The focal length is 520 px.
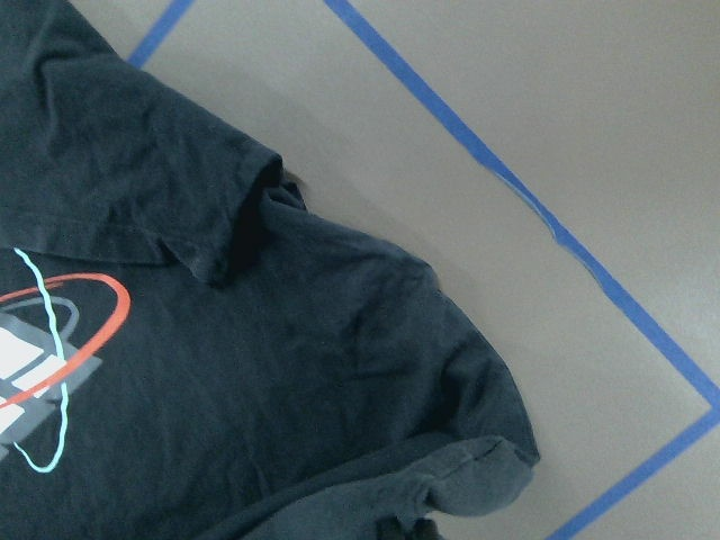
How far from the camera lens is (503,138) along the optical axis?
301 millimetres

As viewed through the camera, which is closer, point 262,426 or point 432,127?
point 432,127

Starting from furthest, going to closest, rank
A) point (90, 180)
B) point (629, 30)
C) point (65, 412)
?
point (65, 412) > point (90, 180) > point (629, 30)

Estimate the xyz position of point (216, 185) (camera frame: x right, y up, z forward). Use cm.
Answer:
(-8.5, 4.9, 30.4)

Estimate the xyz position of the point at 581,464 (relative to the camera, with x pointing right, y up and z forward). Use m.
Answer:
(0.136, -0.122, 0.323)

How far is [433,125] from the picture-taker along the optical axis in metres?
0.304

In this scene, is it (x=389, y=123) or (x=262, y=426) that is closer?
(x=389, y=123)

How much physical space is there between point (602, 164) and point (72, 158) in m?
0.312

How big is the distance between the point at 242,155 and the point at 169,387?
157 mm

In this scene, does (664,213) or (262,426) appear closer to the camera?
(664,213)

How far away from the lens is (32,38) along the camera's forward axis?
0.298m

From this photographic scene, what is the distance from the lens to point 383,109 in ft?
1.004

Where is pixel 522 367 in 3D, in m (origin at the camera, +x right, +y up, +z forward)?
(0.099, -0.061, 0.319)

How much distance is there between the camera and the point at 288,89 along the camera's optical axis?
1.019ft

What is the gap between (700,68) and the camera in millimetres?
284

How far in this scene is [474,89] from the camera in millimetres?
299

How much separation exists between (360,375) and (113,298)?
16.7cm

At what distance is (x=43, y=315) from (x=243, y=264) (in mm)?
144

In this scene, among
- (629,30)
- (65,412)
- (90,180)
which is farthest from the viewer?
(65,412)

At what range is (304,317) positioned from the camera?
319mm

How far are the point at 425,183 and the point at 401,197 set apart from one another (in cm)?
1.7

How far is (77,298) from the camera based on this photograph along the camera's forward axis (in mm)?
339

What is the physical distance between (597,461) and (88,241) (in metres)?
0.342
